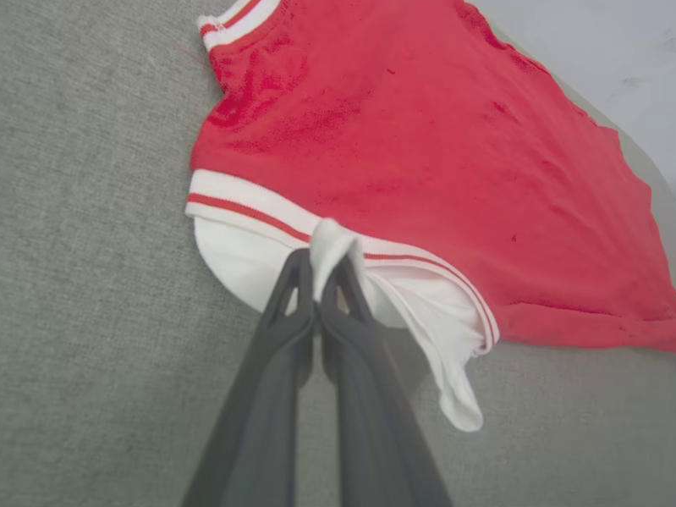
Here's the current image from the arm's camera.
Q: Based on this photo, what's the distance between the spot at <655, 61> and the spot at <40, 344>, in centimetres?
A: 99.7 centimetres
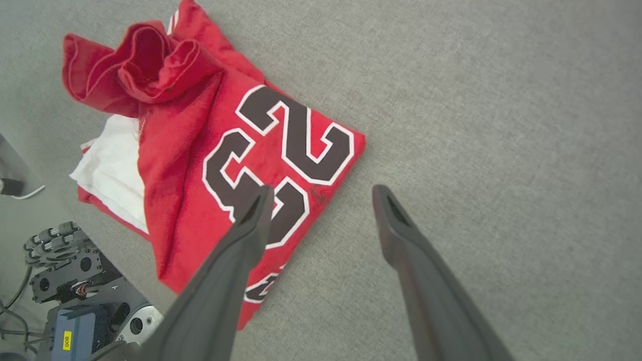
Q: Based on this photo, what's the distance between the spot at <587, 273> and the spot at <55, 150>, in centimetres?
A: 45.9 centimetres
